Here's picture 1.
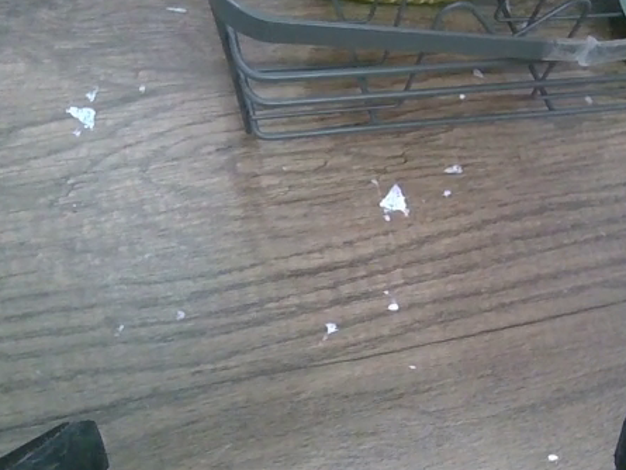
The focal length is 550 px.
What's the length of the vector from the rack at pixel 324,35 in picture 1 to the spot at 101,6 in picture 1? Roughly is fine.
approx. 7 in
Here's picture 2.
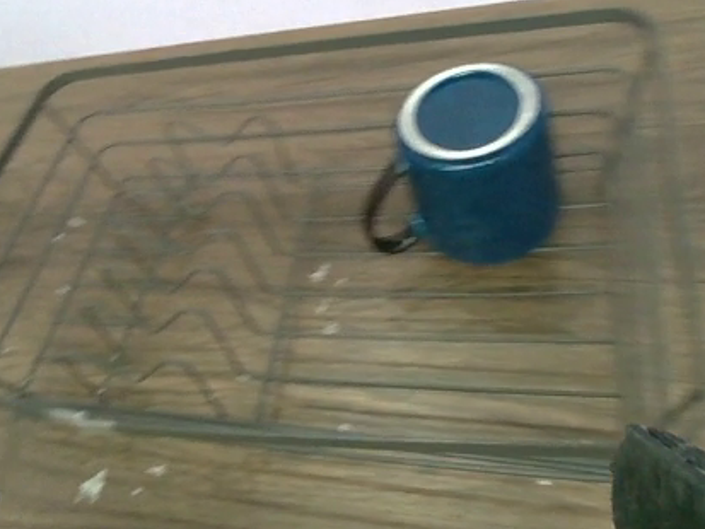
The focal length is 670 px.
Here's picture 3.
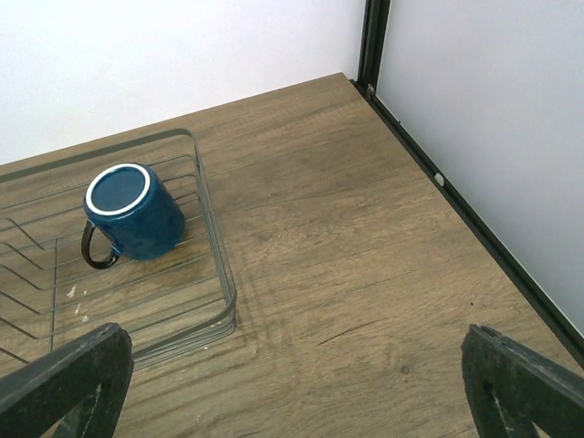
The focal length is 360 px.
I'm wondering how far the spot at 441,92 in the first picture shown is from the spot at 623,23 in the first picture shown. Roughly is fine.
approx. 7 in
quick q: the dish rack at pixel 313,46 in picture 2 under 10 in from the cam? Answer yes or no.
no
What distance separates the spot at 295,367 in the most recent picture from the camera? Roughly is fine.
approx. 14 in
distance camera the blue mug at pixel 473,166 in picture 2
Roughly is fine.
approx. 14 in
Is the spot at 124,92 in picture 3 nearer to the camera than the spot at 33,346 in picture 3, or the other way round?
the spot at 33,346 in picture 3
